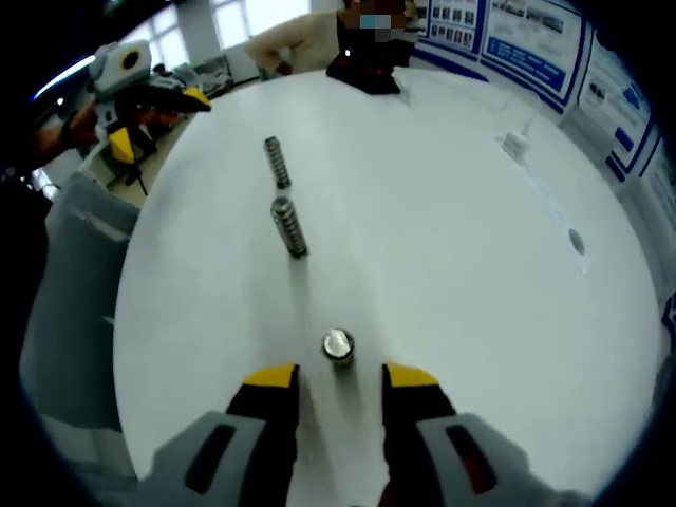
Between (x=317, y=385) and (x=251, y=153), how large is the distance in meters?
0.278

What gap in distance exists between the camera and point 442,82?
419 mm

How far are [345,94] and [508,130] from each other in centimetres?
34.0

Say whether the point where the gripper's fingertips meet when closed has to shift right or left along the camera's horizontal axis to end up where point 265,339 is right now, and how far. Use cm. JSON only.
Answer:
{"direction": "left", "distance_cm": 5.8}

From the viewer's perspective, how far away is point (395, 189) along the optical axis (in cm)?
20.6

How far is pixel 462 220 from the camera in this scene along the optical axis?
18.6 cm

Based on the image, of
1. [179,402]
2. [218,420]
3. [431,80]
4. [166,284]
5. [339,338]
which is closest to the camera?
[218,420]

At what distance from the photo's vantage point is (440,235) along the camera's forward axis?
0.179m

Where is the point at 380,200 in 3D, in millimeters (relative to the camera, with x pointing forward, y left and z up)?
(200, -37, 57)

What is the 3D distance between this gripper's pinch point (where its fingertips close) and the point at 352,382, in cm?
1.8

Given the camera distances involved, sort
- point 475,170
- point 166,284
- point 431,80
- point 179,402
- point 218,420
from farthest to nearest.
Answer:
point 431,80
point 475,170
point 166,284
point 179,402
point 218,420

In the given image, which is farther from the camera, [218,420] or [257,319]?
[257,319]

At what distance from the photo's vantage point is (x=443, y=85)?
408 millimetres

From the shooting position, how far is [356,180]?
215mm

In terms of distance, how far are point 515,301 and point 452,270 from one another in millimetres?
68

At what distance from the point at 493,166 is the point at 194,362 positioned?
397 mm

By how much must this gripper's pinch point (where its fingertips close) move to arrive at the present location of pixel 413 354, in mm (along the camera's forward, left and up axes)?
(10, -45, -1)

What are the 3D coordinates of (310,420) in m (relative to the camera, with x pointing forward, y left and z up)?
(0.117, 0.021, -0.104)

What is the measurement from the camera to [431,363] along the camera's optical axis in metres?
0.131

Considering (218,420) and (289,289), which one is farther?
(289,289)

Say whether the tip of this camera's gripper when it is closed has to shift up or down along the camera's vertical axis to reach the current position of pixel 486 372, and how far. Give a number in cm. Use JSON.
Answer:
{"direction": "down", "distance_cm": 1.9}

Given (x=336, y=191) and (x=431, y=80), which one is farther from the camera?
(x=431, y=80)

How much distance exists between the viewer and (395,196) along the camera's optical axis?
7.92 inches

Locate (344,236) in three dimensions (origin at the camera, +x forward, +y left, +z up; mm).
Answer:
(183, -3, 21)

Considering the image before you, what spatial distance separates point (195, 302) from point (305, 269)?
0.336 feet

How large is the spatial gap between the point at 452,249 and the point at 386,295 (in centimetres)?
7.2

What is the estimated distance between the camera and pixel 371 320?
14.9 centimetres
